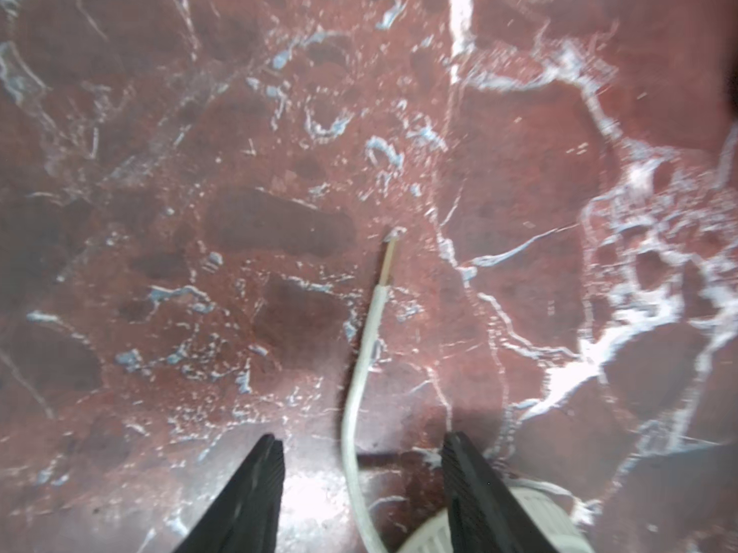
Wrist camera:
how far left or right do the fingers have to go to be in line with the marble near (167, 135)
The left-right offset of the marble near (167, 135) with respect to the end effector is 6.5 centimeters left.
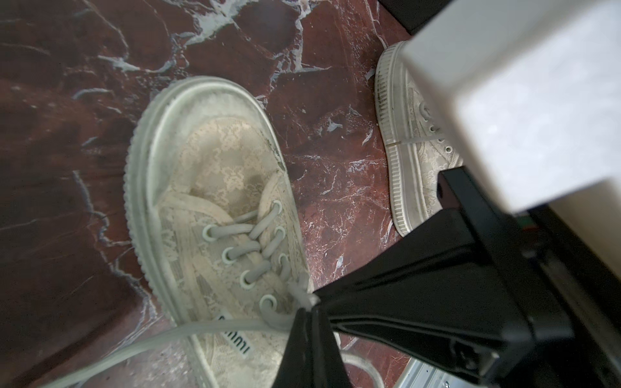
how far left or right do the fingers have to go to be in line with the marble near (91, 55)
The left-right offset of the marble near (91, 55) with respect to the end effector is 13.2 centimeters left.
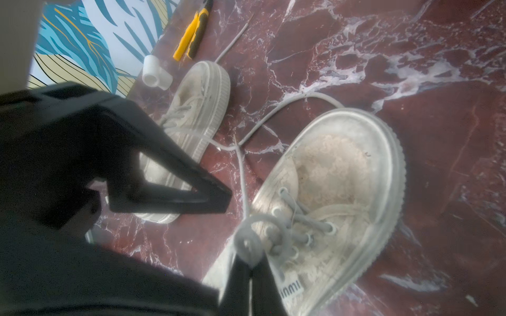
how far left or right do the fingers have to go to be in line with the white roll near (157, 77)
The left-right offset of the white roll near (157, 77) with respect to the end effector is 20.3 centimeters left.
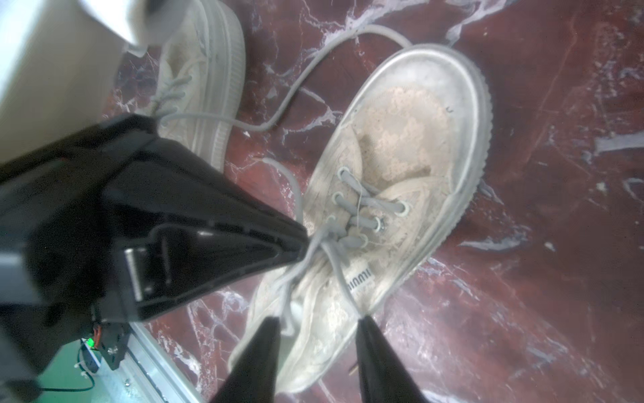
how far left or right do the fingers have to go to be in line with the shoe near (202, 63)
The left-right offset of the shoe near (202, 63) with respect to the end effector is 11.2 centimeters left.
